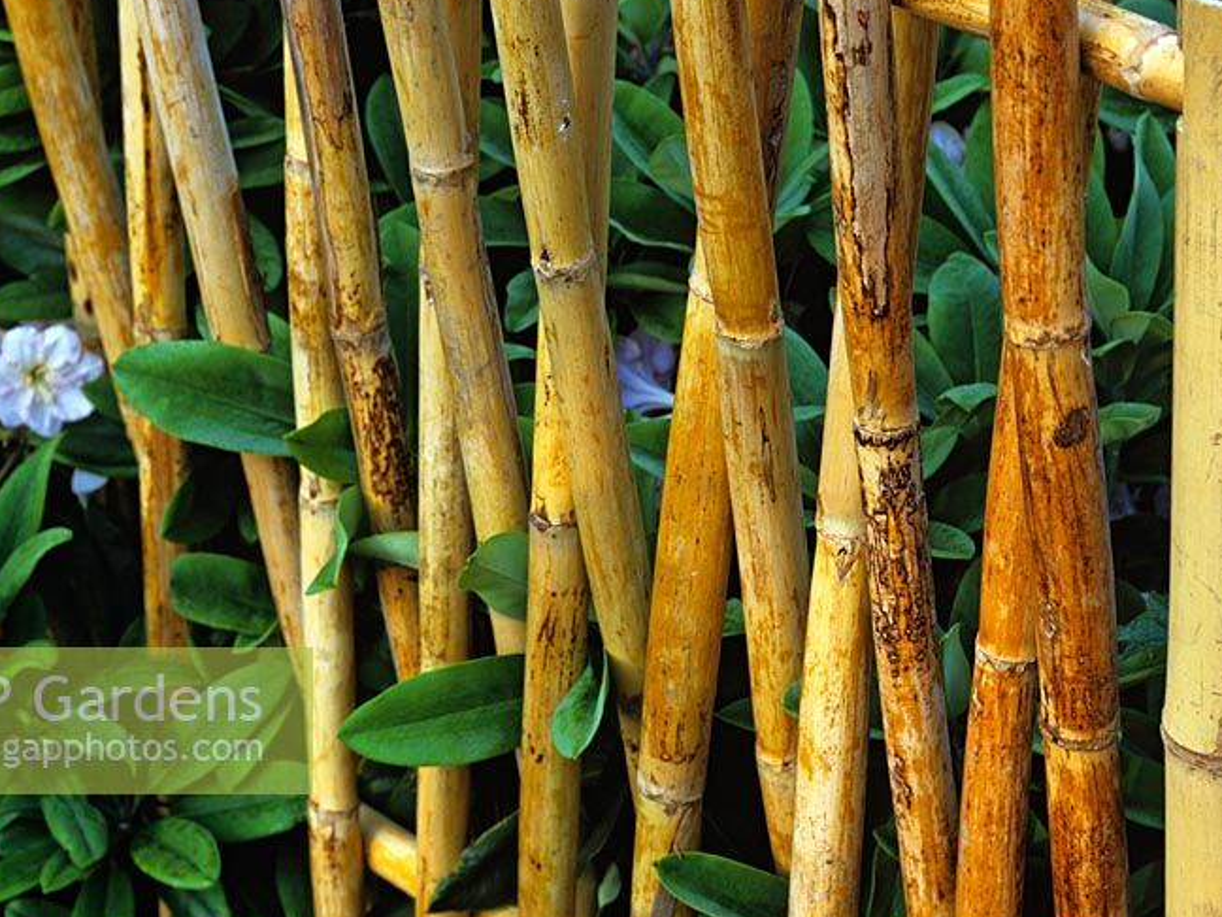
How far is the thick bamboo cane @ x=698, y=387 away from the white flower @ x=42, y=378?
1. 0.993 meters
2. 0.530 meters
2
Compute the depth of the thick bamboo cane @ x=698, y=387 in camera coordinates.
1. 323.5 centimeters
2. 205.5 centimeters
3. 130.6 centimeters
3
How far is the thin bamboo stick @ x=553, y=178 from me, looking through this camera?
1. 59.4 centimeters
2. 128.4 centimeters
2
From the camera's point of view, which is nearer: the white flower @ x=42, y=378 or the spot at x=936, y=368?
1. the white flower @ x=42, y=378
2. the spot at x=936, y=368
2
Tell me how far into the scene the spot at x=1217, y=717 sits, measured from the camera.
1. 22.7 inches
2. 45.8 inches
2
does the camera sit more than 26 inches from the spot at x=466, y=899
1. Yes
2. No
1
